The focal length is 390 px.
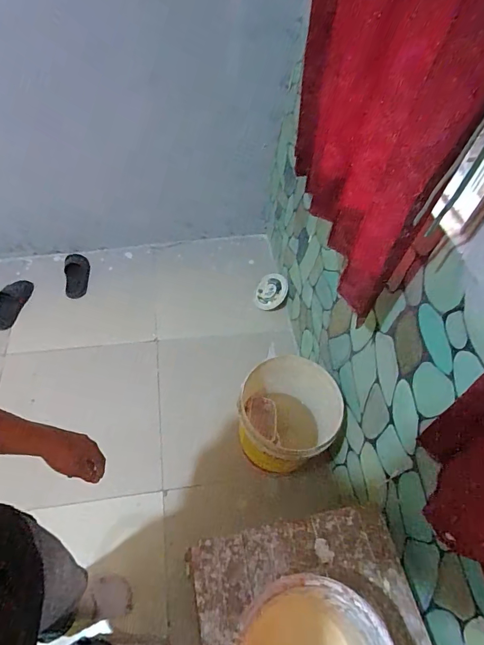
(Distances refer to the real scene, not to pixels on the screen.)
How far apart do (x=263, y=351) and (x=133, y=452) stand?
63.8cm

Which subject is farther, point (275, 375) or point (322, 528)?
point (275, 375)

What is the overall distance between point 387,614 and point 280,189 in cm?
158.1

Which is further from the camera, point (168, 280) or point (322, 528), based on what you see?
point (168, 280)

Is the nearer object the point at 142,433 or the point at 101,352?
the point at 142,433

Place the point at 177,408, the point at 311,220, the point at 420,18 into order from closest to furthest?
1. the point at 420,18
2. the point at 311,220
3. the point at 177,408

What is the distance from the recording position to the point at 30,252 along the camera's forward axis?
1.913m

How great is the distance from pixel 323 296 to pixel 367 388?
1.240 ft

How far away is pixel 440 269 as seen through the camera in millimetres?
710

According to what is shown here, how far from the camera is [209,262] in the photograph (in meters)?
1.994

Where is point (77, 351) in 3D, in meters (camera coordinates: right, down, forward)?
(-0.712, 0.125, 1.683)

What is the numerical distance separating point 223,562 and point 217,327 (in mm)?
1050

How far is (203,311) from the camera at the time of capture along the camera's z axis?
192.0 centimetres

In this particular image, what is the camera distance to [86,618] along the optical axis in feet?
3.695

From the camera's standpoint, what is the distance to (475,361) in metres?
0.653

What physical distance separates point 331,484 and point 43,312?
1.461 meters

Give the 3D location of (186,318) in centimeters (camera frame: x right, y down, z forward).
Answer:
(-25.8, -1.8, 181.0)

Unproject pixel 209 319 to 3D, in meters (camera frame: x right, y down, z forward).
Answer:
(-0.155, -0.014, 1.847)

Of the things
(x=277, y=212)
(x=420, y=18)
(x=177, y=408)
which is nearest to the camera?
(x=420, y=18)

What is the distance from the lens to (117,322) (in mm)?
1816

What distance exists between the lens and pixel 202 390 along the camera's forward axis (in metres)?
1.614

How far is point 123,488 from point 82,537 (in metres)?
0.183

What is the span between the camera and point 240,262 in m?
1.955
